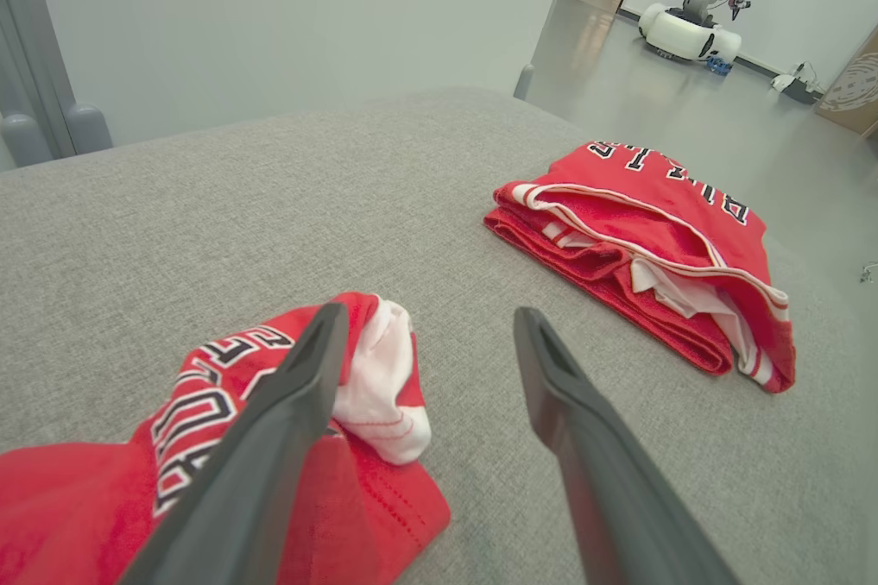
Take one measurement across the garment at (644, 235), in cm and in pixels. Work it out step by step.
True size ≈ 17.1 cm
Edges: (548, 172), (792, 332)
Size in pixels = √((792 - 548)² + (332 - 172)²) = 292 px
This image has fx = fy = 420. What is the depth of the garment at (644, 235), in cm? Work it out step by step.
Distance = focal length × true size / size in pixels = 420 × 17.1 / 292 = 24.6 cm
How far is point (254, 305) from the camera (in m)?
0.18
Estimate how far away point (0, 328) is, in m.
0.15
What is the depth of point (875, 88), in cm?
216.2
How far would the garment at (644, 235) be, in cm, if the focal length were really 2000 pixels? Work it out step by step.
Distance = focal length × true size / size in pixels = 2000 × 17.1 / 292 = 117.1 cm
